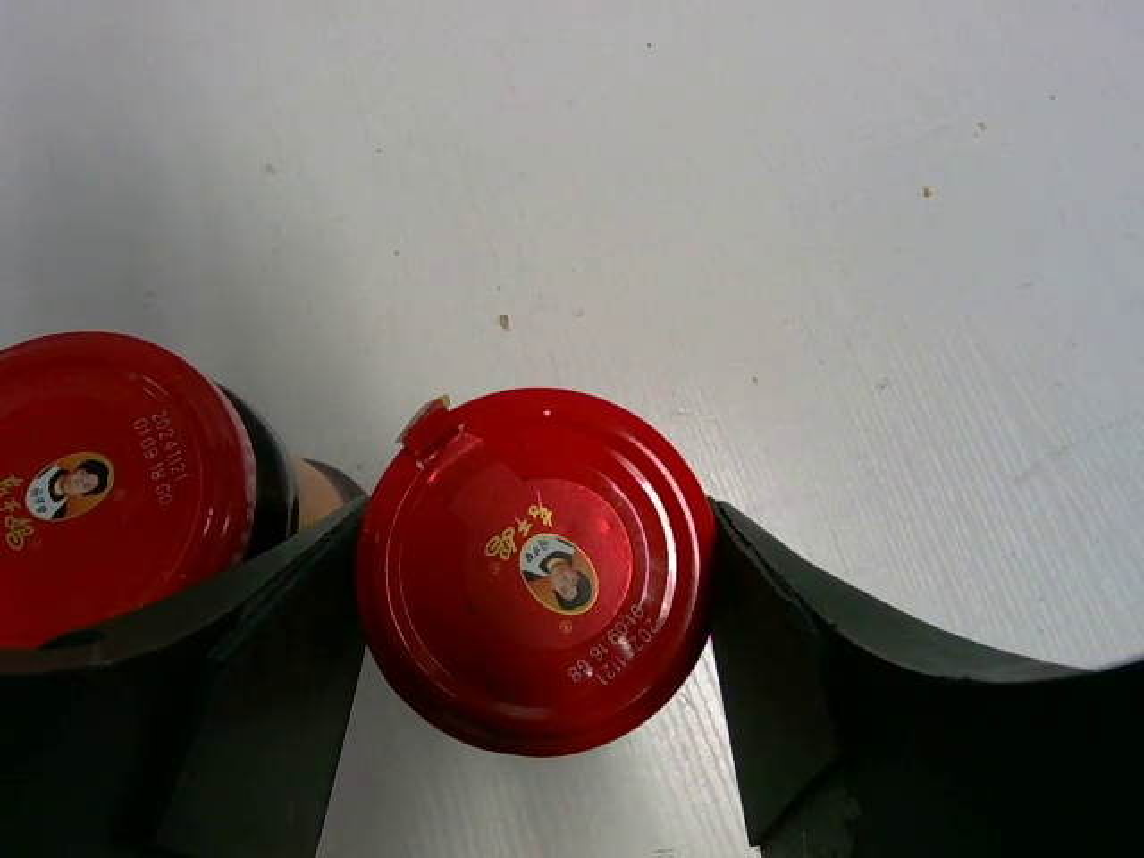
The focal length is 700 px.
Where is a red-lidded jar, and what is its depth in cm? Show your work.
Position in the image: (538, 537)
Endpoints: (520, 752), (548, 391)
Span in pixels = √((548 − 520)² + (752 − 391)²) = 362 px
Actual span ≈ 6.1 cm
Depth = focal length × actual span ÷ span in pixels = 700 × 6.1 ÷ 362 = 11.8 cm
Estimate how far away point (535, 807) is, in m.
0.236
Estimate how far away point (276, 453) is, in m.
0.148
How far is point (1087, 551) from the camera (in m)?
0.265
